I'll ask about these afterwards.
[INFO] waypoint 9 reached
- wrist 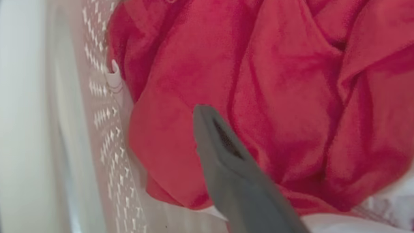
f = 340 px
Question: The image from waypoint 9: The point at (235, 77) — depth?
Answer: 0.17m

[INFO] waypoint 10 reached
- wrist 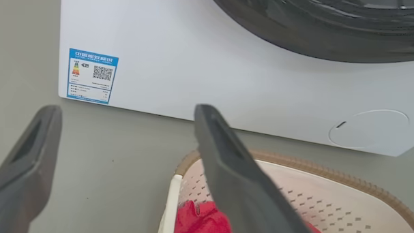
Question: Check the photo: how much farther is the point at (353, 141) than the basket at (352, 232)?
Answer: 0.14m

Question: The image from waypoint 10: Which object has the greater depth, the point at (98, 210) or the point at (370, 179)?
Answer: the point at (370, 179)

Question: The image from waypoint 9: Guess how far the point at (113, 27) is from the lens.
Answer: 0.15m

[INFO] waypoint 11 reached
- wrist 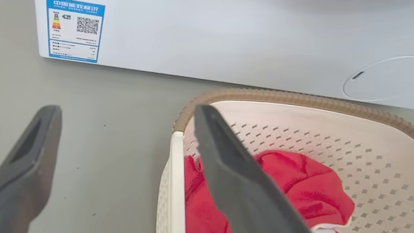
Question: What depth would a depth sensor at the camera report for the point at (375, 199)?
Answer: 0.43m

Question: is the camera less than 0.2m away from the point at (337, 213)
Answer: nope

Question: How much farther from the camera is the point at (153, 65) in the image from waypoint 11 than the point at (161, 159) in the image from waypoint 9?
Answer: 0.27m

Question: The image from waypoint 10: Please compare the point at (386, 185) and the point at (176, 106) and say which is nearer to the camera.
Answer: the point at (176, 106)

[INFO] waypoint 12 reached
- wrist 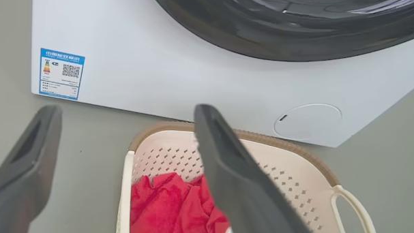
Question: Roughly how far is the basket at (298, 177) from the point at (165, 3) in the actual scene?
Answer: 0.30m

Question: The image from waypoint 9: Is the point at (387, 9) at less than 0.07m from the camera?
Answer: nope

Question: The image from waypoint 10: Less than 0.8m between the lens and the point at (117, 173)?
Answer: yep

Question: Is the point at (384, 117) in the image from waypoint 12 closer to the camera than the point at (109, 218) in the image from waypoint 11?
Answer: nope

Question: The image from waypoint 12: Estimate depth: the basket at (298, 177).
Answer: 0.51m

